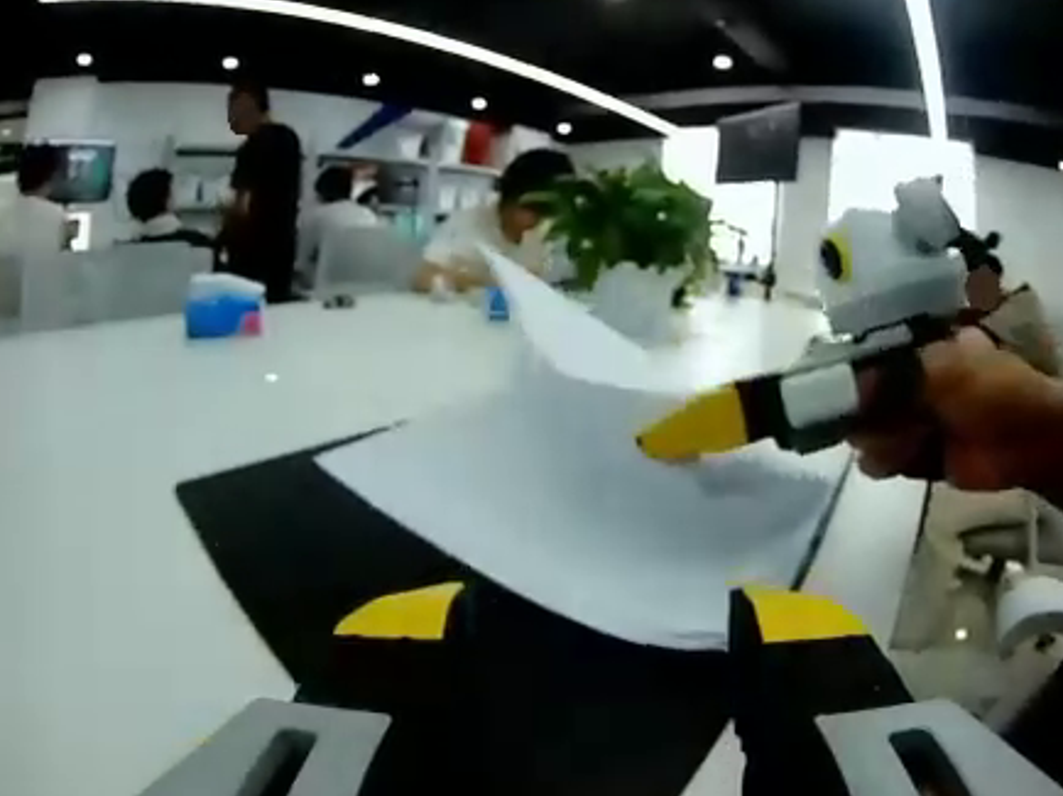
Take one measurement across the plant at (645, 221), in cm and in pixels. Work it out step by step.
True size ≈ 27.5 cm
Endpoints: (550, 236), (710, 212)
Size in pixels = √((710 - 550)² + (236 - 212)²) = 162 px
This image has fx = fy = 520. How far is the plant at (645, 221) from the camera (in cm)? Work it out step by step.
Depth = focal length × true size / size in pixels = 520 × 27.5 / 162 = 88.3 cm
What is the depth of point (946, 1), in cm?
220.7
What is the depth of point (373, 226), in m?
2.240
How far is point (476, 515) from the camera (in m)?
0.273
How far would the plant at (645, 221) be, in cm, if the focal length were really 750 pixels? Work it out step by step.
Depth = focal length × true size / size in pixels = 750 × 27.5 / 162 = 127.3 cm
